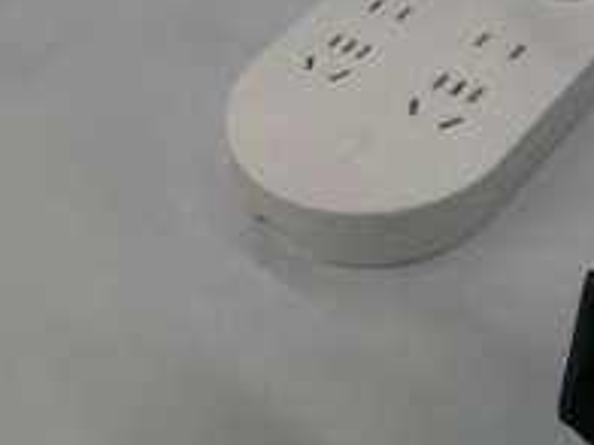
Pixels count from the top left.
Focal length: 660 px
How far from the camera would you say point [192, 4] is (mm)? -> approximately 332 mm
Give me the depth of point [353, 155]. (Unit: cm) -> approximately 21.6 cm
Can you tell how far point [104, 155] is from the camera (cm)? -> approximately 27.5 cm
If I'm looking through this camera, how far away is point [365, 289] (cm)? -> approximately 22.1 cm
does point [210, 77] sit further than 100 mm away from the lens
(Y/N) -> Y
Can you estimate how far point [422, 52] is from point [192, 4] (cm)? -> approximately 14.3 cm
